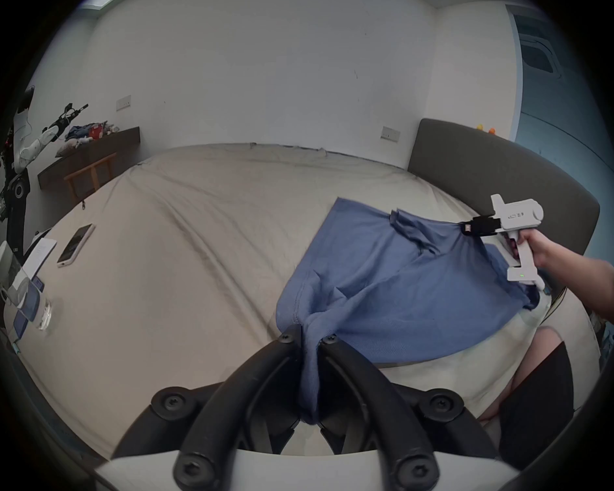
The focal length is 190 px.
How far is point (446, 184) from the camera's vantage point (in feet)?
3.239

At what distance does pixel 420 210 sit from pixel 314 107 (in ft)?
3.343

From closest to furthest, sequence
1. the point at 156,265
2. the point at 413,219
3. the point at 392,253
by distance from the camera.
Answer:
the point at 156,265 < the point at 392,253 < the point at 413,219

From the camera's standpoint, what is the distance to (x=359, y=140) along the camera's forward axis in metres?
1.240

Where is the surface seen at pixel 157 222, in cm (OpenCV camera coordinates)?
(-32.7, -5.2, 32.2)

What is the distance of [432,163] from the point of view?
1.092m

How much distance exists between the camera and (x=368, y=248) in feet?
1.068

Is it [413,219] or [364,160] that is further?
[364,160]

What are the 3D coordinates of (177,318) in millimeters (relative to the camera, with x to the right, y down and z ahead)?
(-162, 91, 184)

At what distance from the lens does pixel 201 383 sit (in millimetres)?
134

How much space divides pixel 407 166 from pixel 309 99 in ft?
3.239

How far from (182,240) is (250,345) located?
0.234 meters

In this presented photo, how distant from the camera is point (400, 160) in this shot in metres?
1.355

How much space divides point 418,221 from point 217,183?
572mm

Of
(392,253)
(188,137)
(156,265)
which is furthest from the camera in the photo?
(188,137)

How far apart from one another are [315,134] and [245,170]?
2.643 feet

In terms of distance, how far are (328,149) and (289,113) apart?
39.5 cm

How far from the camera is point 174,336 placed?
16.6 centimetres

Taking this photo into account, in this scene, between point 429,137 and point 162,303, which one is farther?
point 429,137

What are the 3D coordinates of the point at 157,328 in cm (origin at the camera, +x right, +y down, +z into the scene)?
(-18.5, 10.2, 16.6)

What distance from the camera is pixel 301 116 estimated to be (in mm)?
1090

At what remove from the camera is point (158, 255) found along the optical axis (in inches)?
9.96

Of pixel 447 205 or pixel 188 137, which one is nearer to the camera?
pixel 447 205
